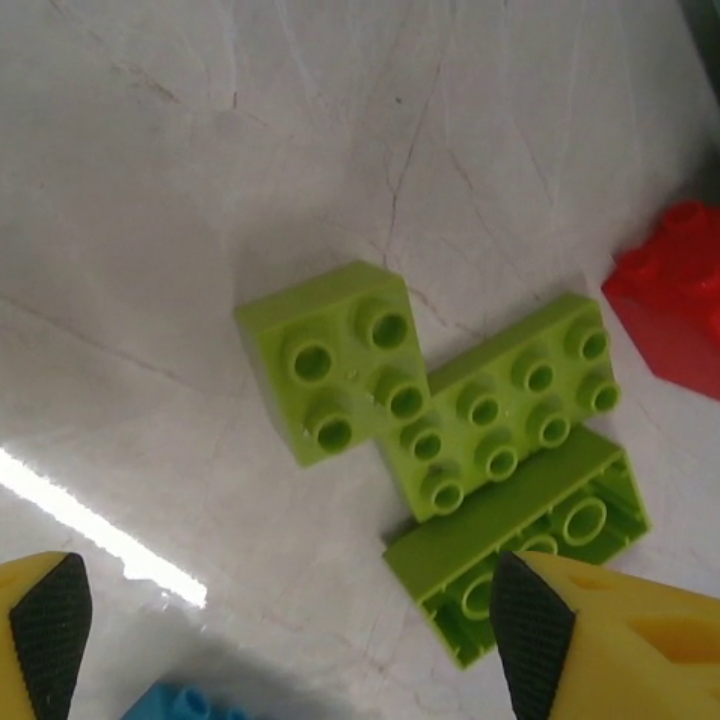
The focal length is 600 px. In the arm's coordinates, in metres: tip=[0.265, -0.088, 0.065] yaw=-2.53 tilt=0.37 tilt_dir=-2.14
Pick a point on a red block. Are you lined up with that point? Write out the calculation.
Red block: pixel (702, 298)
Where the gripper would land: (216, 452)
Error right in the image ~ 0.105 m
Error up in the image ~ 0.034 m
Image right, in the arm's axes = (cos(yaw), sin(yaw)) = (cos(-2.53), sin(-2.53)) = (-0.819, -0.574)
Image up, in the arm's axes = (-sin(yaw), cos(yaw)) = (0.574, -0.819)
Move = error right * image right + error up * image up = 0.105 * (-0.819, -0.574) + 0.034 * (0.574, -0.819) = (-0.066, -0.088) m
Target = tip + move = (0.265, -0.088) + (-0.066, -0.088) = (0.199, -0.176) m
Length of the move = sqrt((-0.066)**2 + (-0.088)**2) = 0.110 m
Lined up (within 0.02 m)? 0.110 >= 0.02, so no
